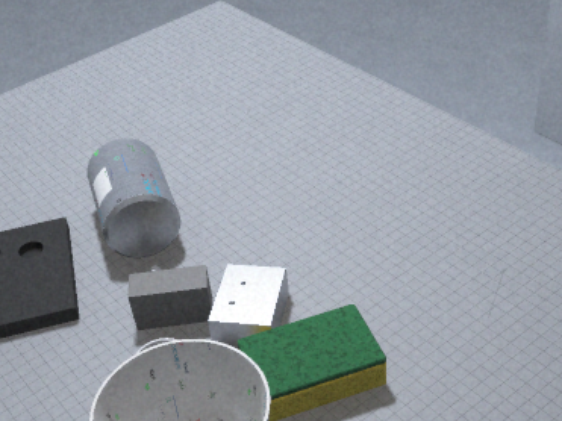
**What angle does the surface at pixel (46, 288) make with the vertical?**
90 degrees

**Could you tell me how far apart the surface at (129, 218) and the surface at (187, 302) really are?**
4 inches

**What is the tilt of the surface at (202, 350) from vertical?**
10 degrees

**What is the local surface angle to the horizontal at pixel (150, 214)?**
90 degrees

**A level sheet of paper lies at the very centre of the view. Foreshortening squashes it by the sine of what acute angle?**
38 degrees

